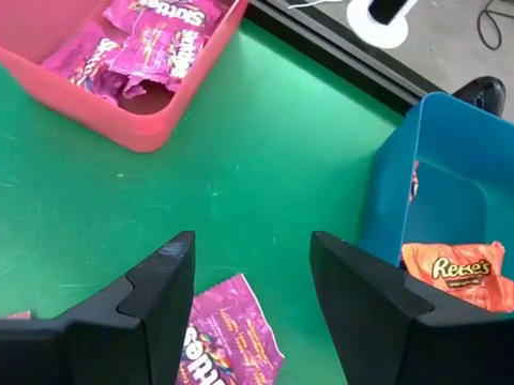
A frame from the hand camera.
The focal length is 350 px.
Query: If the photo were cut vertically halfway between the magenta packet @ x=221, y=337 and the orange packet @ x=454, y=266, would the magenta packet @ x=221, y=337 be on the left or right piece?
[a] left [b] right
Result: a
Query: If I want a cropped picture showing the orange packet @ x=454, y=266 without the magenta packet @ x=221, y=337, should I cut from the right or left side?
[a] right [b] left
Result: b
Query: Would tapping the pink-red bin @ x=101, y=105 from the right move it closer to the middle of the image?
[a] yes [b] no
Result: b
